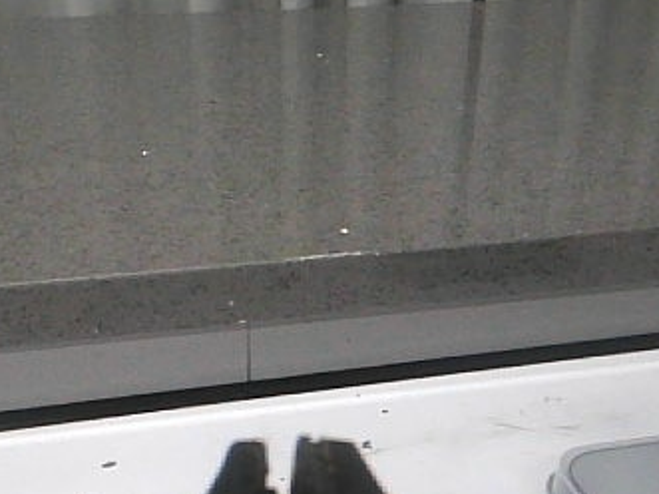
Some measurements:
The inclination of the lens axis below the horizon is 26 degrees.
